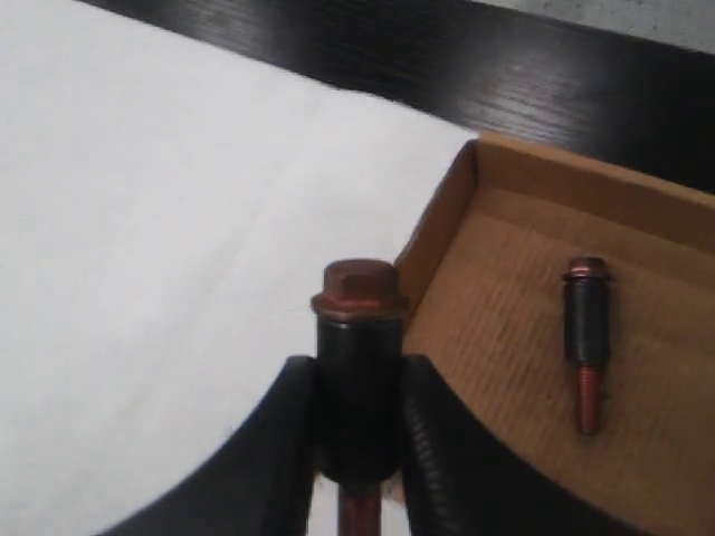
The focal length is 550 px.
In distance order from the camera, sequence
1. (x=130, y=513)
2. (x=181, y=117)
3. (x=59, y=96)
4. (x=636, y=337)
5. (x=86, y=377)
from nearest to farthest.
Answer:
1. (x=636, y=337)
2. (x=130, y=513)
3. (x=86, y=377)
4. (x=181, y=117)
5. (x=59, y=96)

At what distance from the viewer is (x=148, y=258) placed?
1.067 feet

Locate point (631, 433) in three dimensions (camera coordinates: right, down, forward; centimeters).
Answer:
(11.4, 7.9, 23.1)

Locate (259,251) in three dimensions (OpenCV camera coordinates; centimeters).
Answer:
(-5.5, 0.4, 30.7)

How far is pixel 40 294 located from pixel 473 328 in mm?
261

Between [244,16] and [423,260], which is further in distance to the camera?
[244,16]

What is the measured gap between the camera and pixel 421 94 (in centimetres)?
31.1

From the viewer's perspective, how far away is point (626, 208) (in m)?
0.24

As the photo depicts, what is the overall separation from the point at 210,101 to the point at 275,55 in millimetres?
51

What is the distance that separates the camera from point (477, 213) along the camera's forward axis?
27.9 centimetres

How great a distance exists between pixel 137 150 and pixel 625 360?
11.98 inches

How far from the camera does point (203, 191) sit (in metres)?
0.33

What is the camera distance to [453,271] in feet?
0.90

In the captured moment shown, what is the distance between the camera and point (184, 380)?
294mm

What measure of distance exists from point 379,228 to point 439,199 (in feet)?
0.14

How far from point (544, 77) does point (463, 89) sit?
0.141 ft

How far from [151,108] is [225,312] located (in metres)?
0.15

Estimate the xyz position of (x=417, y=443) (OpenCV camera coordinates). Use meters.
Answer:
(0.010, 0.033, 0.091)

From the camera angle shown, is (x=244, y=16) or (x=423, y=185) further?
(x=244, y=16)

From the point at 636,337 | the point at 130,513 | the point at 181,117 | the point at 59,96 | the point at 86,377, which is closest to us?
the point at 636,337

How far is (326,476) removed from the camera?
10.9 cm

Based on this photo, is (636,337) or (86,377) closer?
(636,337)

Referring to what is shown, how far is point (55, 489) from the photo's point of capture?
293 millimetres
